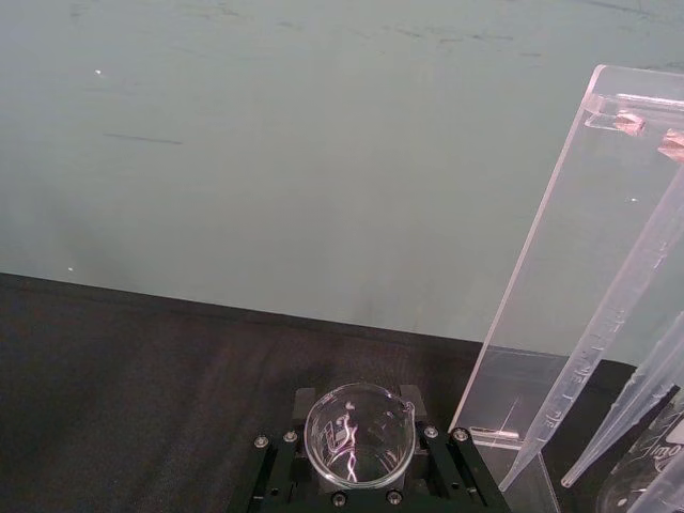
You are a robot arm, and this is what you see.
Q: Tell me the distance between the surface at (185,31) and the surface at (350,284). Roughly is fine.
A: 455mm
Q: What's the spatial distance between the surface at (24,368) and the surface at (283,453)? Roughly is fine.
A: 196mm
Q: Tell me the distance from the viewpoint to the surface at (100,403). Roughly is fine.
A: 226mm
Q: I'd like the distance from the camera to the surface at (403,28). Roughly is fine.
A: 504mm
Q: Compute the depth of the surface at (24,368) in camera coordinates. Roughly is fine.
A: 237mm
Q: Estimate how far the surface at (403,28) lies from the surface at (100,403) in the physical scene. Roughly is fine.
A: 496mm
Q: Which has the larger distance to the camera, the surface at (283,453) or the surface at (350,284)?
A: the surface at (350,284)
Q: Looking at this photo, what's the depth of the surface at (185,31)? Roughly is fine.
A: 534mm
